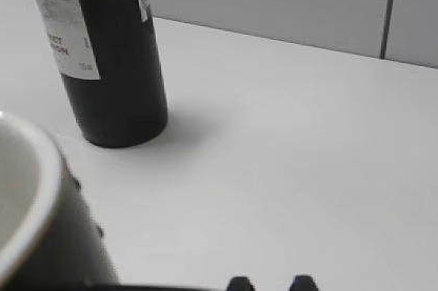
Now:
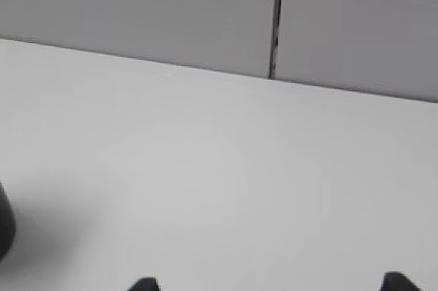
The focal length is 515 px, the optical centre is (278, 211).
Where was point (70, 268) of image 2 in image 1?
[198, 147]
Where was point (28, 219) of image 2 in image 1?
[177, 119]
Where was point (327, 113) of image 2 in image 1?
[424, 82]
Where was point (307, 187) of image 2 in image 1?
[394, 123]
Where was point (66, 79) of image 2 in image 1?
[223, 50]
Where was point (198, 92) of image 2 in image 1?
[319, 63]
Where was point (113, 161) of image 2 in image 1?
[243, 95]
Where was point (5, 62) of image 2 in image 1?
[183, 39]
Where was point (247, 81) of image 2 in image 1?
[361, 59]
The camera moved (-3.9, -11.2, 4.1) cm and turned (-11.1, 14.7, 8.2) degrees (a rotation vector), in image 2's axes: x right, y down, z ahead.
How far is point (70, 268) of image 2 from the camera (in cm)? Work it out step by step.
Match in image 1: (198, 147)
Lens distortion: small
Without the rotation = (198, 147) rotated by (11.1, -14.7, -8.2) degrees = (29, 56)
Shift in y = 56 - 268 = -212 px
Pixels from centre = 56 - 211 = -155 px
Depth = (focal length * move down - pixels from centre * move ahead) / shift = (515 * (-11.2) - (-155) * 4.1) / (-212) = (-5768 - (-635.5)) / (-212) = -5132.5 / (-212) = 24.2 cm
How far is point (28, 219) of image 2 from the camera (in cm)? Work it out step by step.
Match in image 1: (177, 119)
Lens distortion: small
Without the rotation = (177, 119) rotated by (11.1, -14.7, -8.2) degrees = (-4, 25)
Shift in y = 25 - 219 = -194 px
Pixels from centre = 25 - 211 = -186 px
Depth = (focal length * move down - pixels from centre * move ahead) / shift = (515 * (-11.2) - (-186) * 4.1) / (-194) = (-5768 - (-762.6)) / (-194) = -5005.4 / (-194) = 25.8 cm
